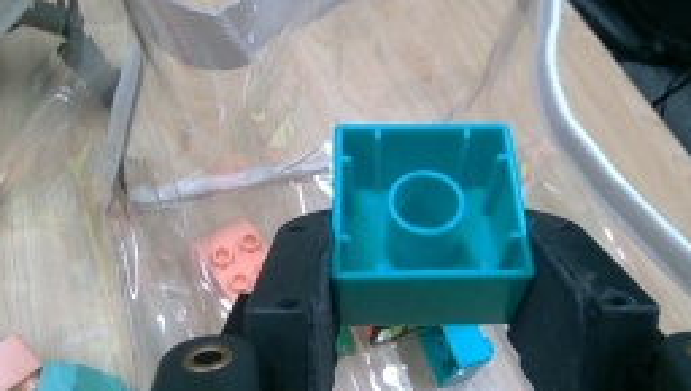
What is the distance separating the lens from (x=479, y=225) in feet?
0.338

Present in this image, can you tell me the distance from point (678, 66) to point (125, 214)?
1.684 m

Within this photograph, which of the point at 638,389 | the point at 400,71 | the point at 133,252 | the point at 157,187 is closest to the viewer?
the point at 638,389

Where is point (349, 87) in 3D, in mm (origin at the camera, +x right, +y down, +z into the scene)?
(3, -74, 408)

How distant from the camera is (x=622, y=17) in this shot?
1.579 metres

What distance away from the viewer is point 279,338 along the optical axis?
71 mm

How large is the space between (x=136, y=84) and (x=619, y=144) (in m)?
0.348

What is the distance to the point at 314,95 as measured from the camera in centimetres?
39.8

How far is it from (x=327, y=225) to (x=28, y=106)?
0.314m

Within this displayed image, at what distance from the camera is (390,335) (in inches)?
11.81

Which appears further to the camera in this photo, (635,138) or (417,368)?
(635,138)

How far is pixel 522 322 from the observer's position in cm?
9.1

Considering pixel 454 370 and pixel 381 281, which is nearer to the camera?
pixel 381 281

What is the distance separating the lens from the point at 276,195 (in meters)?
0.344

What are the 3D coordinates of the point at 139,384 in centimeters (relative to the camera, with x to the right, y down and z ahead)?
(-9.5, 8.7, 27.2)

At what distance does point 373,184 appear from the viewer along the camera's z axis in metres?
0.110

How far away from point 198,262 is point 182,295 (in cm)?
1.9

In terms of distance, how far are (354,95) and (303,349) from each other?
34.5 centimetres

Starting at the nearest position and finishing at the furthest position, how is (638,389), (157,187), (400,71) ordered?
(638,389)
(157,187)
(400,71)

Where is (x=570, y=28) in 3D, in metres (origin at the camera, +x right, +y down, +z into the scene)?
(0.194, -0.144, 0.500)

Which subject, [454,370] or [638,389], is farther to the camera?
[454,370]

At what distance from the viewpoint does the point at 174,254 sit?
312mm

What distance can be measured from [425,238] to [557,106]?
7.2 centimetres
